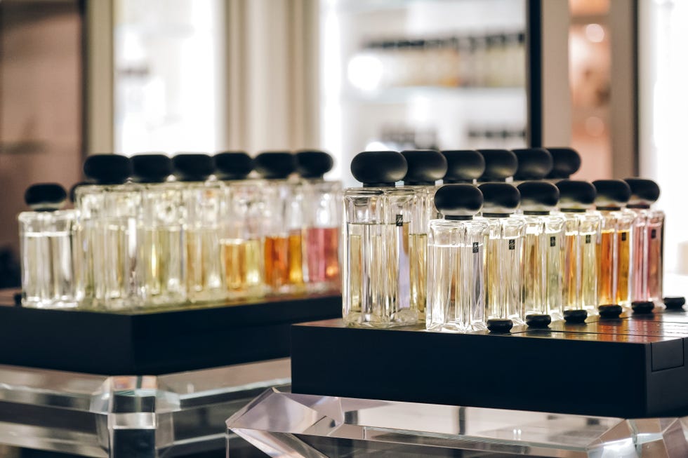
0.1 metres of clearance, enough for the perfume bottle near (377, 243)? Yes.
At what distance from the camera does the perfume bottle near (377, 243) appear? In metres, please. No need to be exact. 1.5
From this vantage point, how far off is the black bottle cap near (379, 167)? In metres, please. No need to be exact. 1.5
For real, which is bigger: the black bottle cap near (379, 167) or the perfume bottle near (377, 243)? perfume bottle
